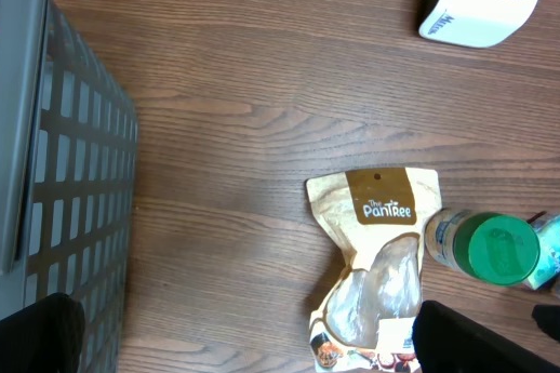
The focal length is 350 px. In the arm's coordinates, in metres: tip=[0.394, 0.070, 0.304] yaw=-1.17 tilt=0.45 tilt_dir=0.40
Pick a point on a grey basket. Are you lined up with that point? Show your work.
Grey basket: pixel (20, 129)
Where the gripper would land: (244, 218)
Offset right in the picture ≈ -0.085 m
Offset up in the picture ≈ 0.057 m
Picture right, in the arm's axes = (cos(yaw), sin(yaw)) = (cos(-1.17), sin(-1.17)) = (0.390, -0.921)
Picture up, in the arm's axes = (-sin(yaw), cos(yaw)) = (0.921, 0.390)
Move = offset right × picture right + offset up × picture up = -0.085 × (0.390, -0.921) + 0.057 × (0.921, 0.390) = (0.019, 0.101) m
New position = tip + move = (0.394, 0.070) + (0.019, 0.101) = (0.413, 0.171) m
Length of the move = √(0.019² + 0.101²) = 0.103 m
Lined up (within 0.02 m)? 0.103 ≥ 0.02, so no
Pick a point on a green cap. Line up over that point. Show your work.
Green cap: pixel (497, 242)
Where the gripper would land: (244, 218)
Offset right in the picture ≈ 0.234 m
Offset up in the picture ≈ -0.014 m
Picture right, in the arm's axes = (cos(yaw), sin(yaw)) = (cos(-1.17), sin(-1.17)) = (0.390, -0.921)
Picture up, in the arm's axes = (-sin(yaw), cos(yaw)) = (0.921, 0.390)
Move = offset right × picture right + offset up × picture up = 0.234 × (0.390, -0.921) + (-0.014) × (0.921, 0.390) = (0.078, -0.221) m
New position = tip + move = (0.394, 0.070) + (0.078, -0.221) = (0.472, -0.151) m
Length of the move = √(0.078² + (-0.221)²) = 0.234 m
Already lined up (within 0.02 m)? 0.234 ≥ 0.02, so no
